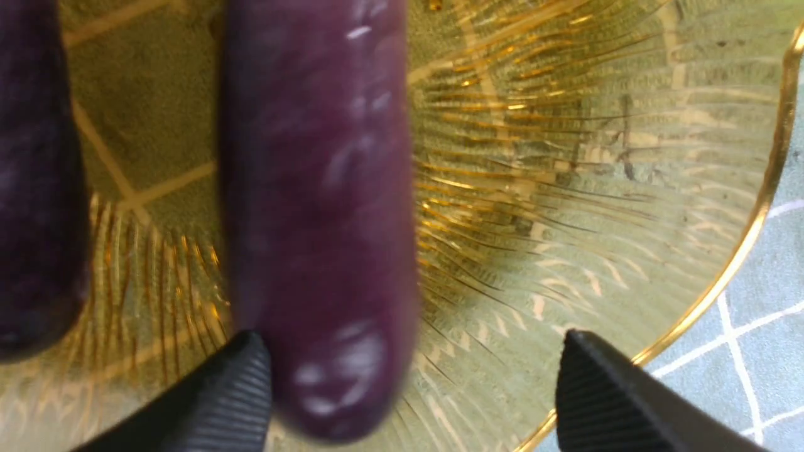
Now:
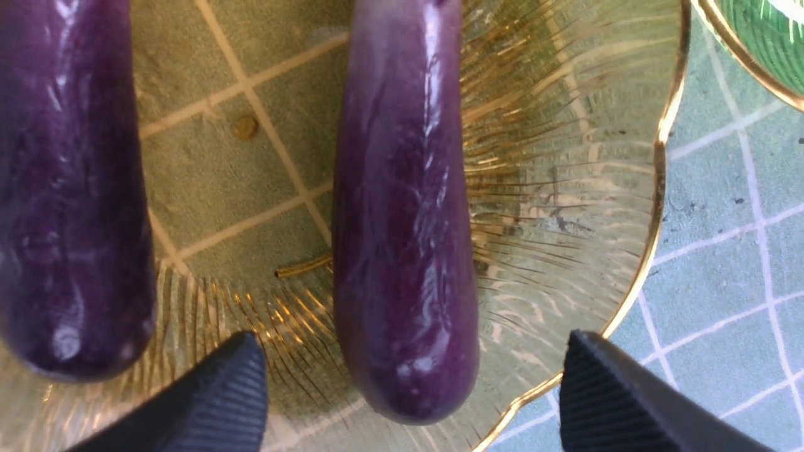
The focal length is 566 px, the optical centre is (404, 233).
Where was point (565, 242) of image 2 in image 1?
[633, 193]
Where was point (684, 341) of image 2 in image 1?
[761, 323]
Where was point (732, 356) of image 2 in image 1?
out of view
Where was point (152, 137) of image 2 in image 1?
[99, 38]
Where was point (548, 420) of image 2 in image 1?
hidden
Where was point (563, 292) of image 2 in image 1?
[626, 256]
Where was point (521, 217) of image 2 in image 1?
[580, 162]
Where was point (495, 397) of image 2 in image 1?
[539, 387]
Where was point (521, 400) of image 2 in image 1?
hidden
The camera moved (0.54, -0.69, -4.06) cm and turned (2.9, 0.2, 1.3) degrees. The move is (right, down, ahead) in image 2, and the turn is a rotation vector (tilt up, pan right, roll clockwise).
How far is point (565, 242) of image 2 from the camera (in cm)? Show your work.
Match in image 1: (633, 193)
Lens distortion: small
Corrected for the turn = (633, 193) rotated by (-2.9, -0.2, -1.3) degrees = (629, 217)
Disparity in x = 629 − 565 = 64 px
Pixels from centre = 629 − 404 = 225 px
Depth = (focal length × move right − pixels from centre × move ahead) ÷ disparity = (566 × 0.54 − 225 × (-4.06)) ÷ 64 = (305.64 − (-913.5)) ÷ 64 = 1219.14 ÷ 64 = 19.0 cm
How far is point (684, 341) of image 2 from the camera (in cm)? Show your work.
Match in image 1: (761, 323)
Lens distortion: small
Corrected for the turn = (761, 323) rotated by (-2.9, -0.2, -1.3) degrees = (764, 344)
Disparity in x = 764 − 684 = 80 px
Pixels from centre = 764 − 404 = 360 px
Depth = (focal length × move right − pixels from centre × move ahead) ÷ disparity = (566 × 0.54 − 360 × (-4.06)) ÷ 80 = (305.64 − (-1461.6)) ÷ 80 = 1767.24 ÷ 80 = 22.1 cm
